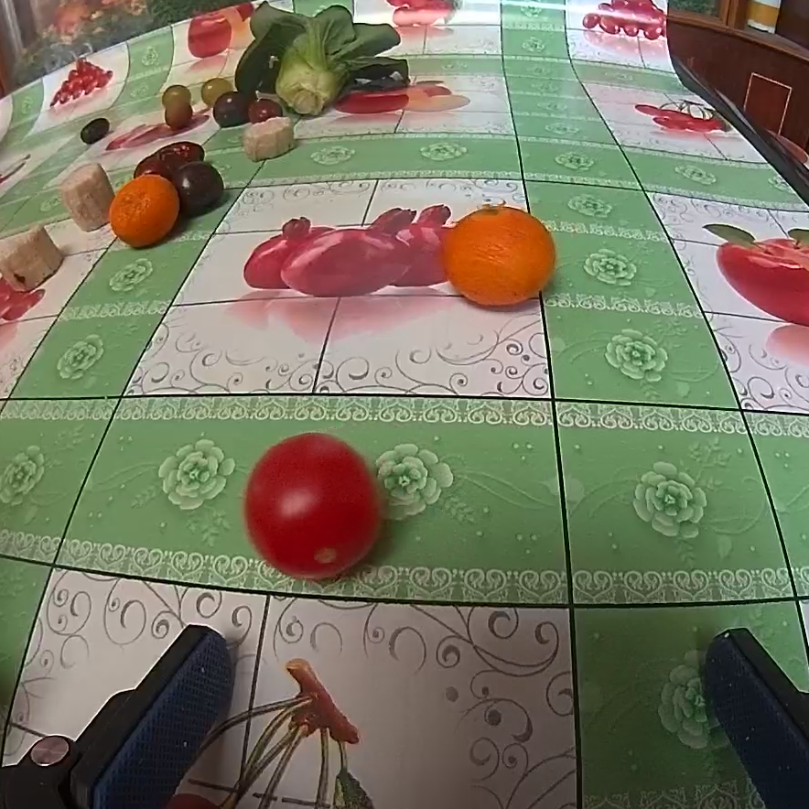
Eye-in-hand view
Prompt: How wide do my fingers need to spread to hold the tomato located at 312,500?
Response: My estimate is 2.8 centimeters.

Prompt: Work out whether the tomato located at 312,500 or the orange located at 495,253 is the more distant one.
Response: Looks like the orange.

